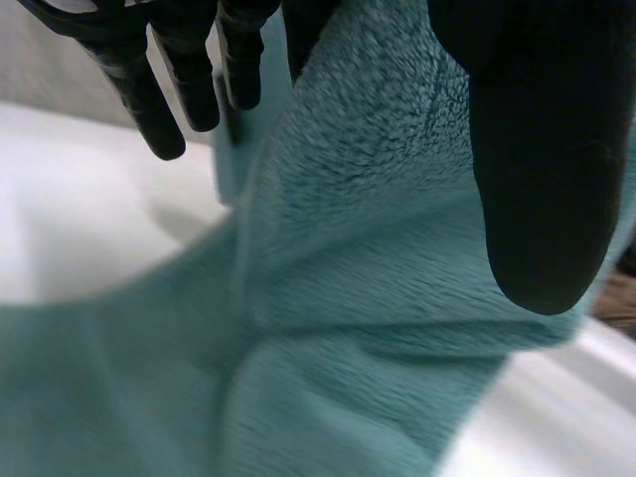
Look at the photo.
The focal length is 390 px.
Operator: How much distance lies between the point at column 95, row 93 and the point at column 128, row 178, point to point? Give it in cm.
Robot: approximately 25.1 cm
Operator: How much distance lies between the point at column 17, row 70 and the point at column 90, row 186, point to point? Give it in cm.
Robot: approximately 29.2 cm
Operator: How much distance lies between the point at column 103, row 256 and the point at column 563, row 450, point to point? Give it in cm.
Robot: approximately 35.2 cm
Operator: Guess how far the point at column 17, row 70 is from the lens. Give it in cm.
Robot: approximately 53.0 cm
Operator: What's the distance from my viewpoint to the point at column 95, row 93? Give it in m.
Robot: approximately 0.598 m
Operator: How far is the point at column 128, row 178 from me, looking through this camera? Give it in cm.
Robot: approximately 44.7 cm
